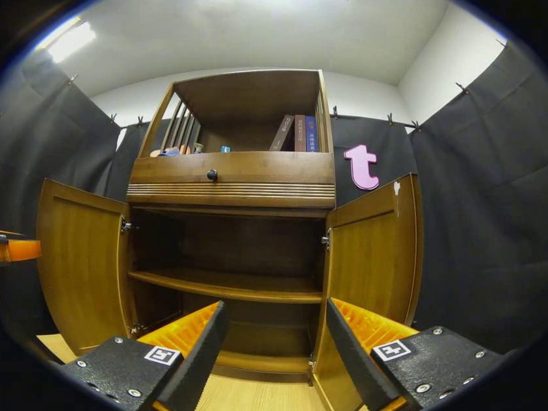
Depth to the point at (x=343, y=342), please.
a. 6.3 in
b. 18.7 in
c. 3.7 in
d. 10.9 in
c
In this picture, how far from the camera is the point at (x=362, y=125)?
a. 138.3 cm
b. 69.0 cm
a
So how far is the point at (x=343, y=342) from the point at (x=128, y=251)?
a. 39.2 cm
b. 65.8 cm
b
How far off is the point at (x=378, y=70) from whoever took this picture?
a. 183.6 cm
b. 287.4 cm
a
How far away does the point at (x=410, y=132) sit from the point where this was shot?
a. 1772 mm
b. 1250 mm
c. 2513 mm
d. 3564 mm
b
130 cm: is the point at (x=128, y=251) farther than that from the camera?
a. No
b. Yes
a
